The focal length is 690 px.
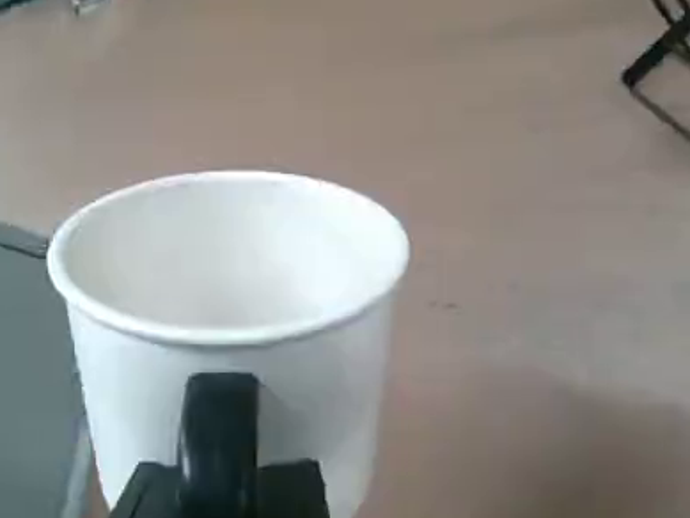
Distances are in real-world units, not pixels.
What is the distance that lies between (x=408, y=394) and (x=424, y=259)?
0.083m

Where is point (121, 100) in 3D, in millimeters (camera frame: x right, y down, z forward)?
(-246, -175, 738)

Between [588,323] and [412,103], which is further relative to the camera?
[412,103]

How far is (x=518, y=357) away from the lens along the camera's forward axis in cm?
37.4

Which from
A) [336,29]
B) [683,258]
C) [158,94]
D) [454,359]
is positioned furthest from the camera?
[158,94]

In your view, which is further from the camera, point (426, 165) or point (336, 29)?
point (336, 29)

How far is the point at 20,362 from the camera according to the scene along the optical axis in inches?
21.39

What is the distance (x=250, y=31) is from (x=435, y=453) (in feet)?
1.364

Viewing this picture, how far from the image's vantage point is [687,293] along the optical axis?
33.4 cm

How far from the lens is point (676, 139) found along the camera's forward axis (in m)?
0.359

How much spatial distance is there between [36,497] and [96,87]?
472mm

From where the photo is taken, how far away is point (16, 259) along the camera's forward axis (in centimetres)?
54.8

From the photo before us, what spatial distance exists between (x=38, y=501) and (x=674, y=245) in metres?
0.507

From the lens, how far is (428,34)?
484 mm

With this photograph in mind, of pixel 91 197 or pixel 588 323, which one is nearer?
pixel 588 323

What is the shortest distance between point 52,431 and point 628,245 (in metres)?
0.467

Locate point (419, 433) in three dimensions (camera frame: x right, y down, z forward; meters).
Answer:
(0.042, 0.100, 0.396)

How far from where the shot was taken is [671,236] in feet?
1.136

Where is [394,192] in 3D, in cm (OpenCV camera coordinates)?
(3.2, -4.4, 46.1)

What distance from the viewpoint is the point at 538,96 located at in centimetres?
41.6

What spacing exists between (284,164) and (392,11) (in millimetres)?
137

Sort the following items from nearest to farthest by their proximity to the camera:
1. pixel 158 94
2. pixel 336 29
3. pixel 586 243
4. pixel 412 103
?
pixel 586 243 < pixel 412 103 < pixel 336 29 < pixel 158 94

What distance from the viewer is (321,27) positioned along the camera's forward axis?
559 millimetres
